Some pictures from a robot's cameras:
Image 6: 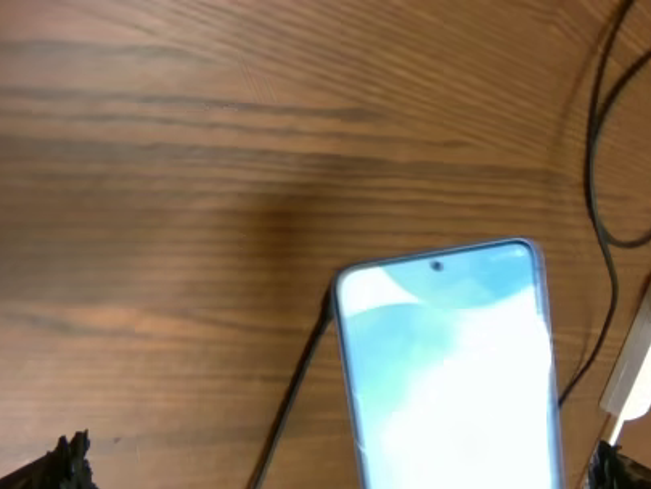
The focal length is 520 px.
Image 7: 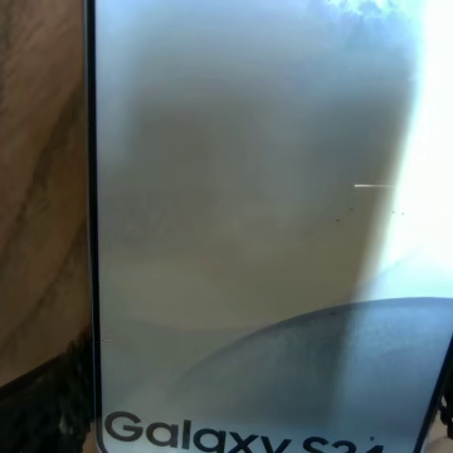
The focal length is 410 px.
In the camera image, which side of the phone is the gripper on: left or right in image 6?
left

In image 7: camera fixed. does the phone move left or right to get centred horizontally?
left

